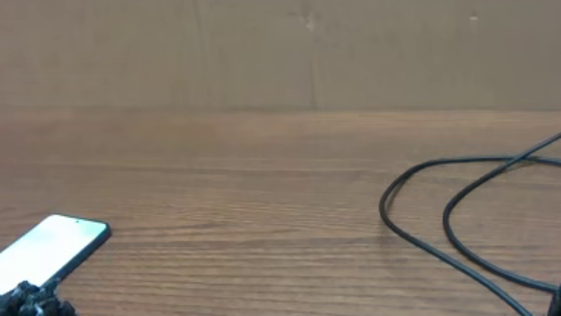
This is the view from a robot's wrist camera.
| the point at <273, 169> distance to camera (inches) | 20.8 |
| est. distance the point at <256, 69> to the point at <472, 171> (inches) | 12.2 |
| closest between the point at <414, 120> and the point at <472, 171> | point at <472, 171> |
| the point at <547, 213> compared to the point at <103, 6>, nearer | point at <547, 213> |
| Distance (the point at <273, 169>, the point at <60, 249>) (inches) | 8.4 |
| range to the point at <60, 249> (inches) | 17.1 |
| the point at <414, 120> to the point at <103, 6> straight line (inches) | 17.3 |
